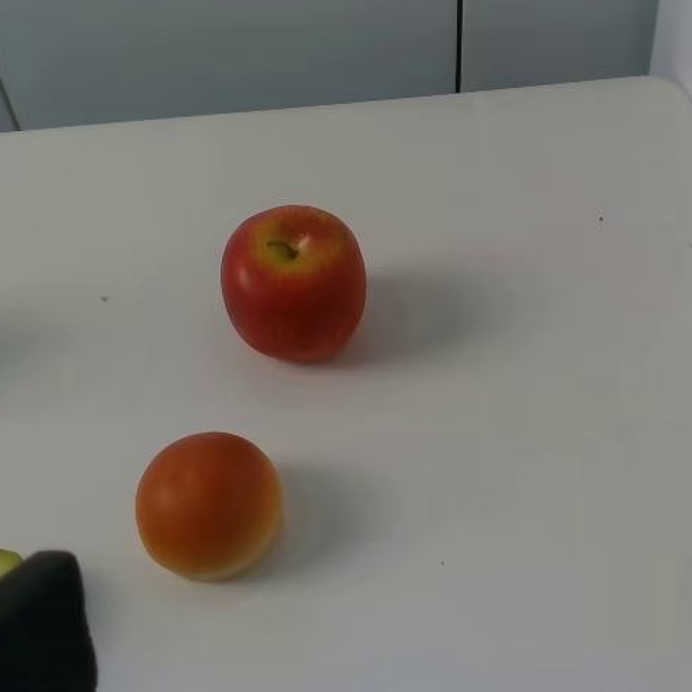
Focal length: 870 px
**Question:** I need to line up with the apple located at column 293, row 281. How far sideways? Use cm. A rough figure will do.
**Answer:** 6 to the left

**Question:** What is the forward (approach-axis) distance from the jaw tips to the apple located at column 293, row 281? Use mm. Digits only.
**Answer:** 327

